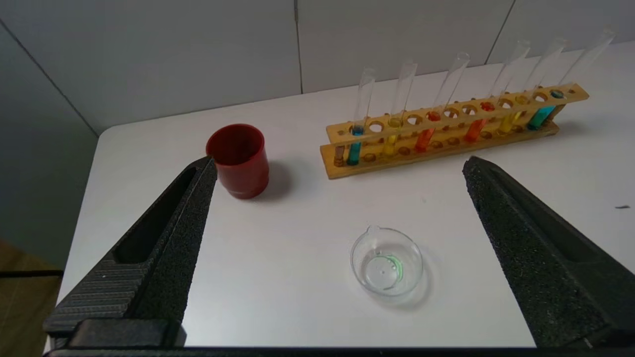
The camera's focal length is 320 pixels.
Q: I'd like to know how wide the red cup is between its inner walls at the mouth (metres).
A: About 0.074 m
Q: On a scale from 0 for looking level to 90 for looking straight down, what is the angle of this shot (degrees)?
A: About 55 deg
